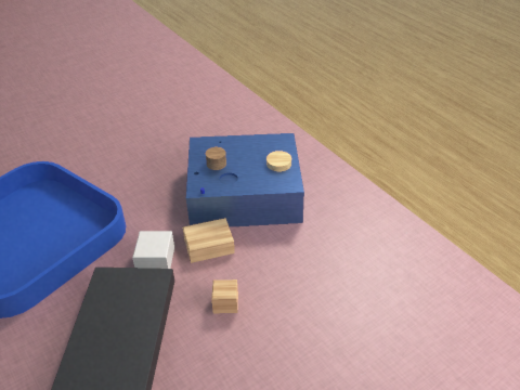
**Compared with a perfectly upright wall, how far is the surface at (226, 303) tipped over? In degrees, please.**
2 deg

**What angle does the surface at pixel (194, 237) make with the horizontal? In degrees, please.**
0 deg

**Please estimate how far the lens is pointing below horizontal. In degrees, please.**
41 deg

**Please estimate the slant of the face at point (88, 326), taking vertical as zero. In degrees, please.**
90 deg

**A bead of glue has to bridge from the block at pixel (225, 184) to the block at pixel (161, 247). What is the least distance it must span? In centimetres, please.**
3.9 cm

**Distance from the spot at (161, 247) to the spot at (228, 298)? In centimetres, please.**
11.5 cm

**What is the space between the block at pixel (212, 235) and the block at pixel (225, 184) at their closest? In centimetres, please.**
0.6 cm

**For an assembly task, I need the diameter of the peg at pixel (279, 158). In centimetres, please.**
3.5 cm

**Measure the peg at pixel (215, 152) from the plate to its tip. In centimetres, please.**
1.9 cm

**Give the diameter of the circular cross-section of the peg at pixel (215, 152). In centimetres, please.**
2.7 cm

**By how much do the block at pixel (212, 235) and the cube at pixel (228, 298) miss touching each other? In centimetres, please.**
5.9 cm

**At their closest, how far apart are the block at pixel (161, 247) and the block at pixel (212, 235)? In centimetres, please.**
1.5 cm

